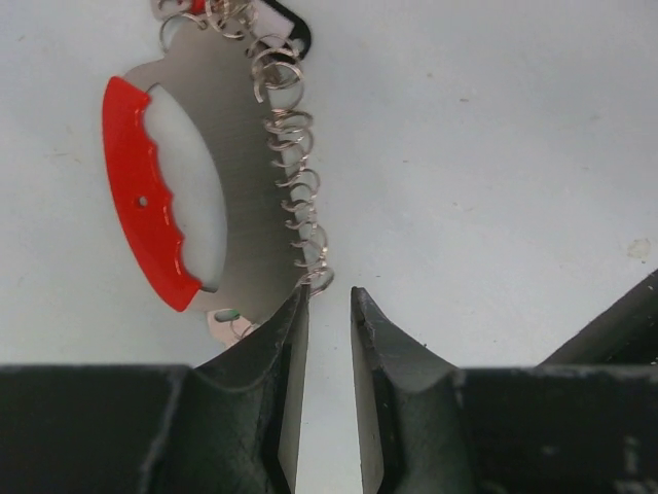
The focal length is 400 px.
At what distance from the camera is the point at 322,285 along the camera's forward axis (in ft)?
0.688

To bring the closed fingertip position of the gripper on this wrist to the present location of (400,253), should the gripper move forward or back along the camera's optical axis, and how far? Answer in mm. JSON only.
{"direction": "forward", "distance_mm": 57}

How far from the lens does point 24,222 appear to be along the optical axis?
0.664 ft

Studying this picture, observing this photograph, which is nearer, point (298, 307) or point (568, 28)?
point (298, 307)

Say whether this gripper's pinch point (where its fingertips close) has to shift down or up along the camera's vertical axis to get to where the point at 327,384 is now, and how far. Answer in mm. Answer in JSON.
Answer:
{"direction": "down", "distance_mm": 56}

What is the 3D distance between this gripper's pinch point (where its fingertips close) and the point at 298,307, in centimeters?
2.3

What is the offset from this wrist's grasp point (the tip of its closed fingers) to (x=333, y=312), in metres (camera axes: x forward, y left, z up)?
(0.063, -0.002, -0.015)

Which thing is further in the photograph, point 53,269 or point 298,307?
point 53,269

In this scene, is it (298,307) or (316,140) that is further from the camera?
(316,140)

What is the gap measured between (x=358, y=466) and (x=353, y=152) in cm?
17.6

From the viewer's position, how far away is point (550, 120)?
0.194 m

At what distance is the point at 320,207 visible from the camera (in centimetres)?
20.2

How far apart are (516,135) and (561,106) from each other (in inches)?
0.98

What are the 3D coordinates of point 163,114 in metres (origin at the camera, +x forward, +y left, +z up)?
(0.193, 0.082, 0.066)

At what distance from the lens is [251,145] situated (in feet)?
0.638

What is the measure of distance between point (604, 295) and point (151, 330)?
0.794ft

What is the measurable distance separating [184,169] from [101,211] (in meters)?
0.048

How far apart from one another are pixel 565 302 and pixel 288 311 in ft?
0.544

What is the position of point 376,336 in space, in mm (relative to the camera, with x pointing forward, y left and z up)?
(99, -11, -21)

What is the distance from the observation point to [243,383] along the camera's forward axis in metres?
0.067

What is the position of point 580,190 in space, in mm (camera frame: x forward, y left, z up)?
(200, -125, 30)

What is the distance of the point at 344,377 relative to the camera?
0.220 metres

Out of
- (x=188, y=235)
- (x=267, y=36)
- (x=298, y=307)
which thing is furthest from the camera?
(x=188, y=235)

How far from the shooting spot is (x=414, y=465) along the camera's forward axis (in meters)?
0.062

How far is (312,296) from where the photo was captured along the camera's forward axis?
21.0 centimetres

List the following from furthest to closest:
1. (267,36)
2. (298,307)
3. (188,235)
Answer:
(188,235)
(267,36)
(298,307)
